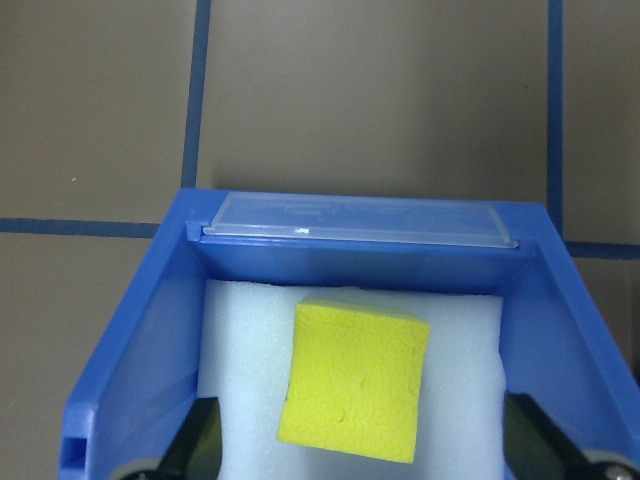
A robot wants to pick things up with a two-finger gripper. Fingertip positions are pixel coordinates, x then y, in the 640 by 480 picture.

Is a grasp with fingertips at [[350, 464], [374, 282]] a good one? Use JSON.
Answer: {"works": true}

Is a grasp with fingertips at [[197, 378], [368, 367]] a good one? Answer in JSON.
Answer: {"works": false, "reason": "finger_hits_object"}

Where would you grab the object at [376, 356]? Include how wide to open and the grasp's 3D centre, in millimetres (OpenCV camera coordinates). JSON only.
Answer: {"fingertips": [[272, 356], [433, 382]], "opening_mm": 79, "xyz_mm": [14, 63, 226]}

